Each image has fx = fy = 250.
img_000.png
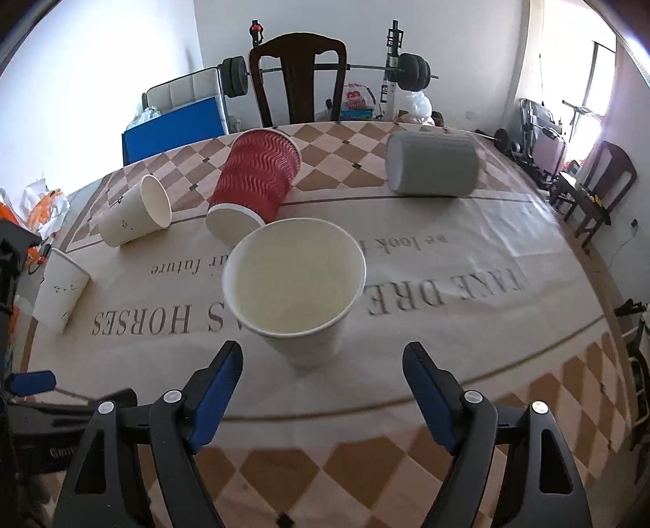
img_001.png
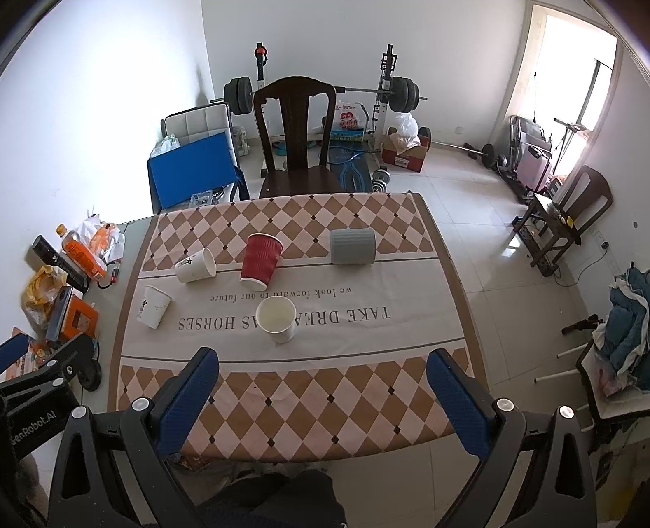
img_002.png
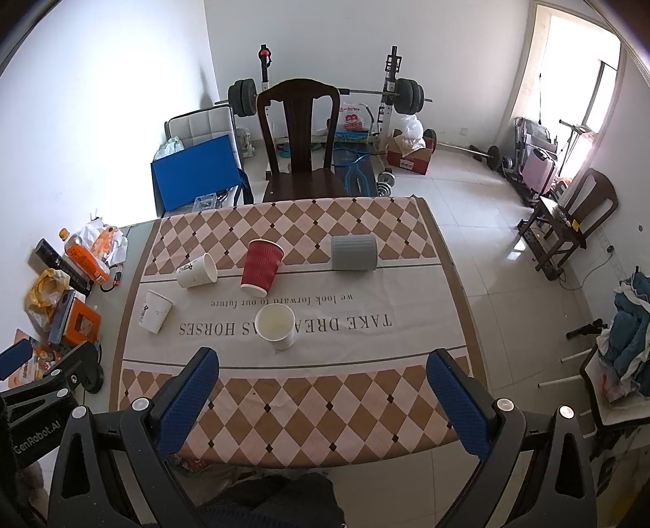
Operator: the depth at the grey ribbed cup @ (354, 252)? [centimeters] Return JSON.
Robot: {"result_cm": 56.2}
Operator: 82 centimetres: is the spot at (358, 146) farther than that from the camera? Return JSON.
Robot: {"result": true}
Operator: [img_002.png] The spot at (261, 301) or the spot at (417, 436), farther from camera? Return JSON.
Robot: {"result": "spot at (261, 301)"}
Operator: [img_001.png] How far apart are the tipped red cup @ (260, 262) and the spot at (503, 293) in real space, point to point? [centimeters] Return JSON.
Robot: {"result_cm": 161.9}
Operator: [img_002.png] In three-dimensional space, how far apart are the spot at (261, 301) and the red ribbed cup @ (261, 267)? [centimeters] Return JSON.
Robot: {"result_cm": 8.5}
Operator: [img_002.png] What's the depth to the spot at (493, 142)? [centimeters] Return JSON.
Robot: {"result_cm": 232.6}
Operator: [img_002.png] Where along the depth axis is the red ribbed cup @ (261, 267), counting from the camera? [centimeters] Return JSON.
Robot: {"result_cm": 54.5}
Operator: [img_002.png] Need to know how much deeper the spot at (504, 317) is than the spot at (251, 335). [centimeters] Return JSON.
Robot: {"result_cm": 77.2}
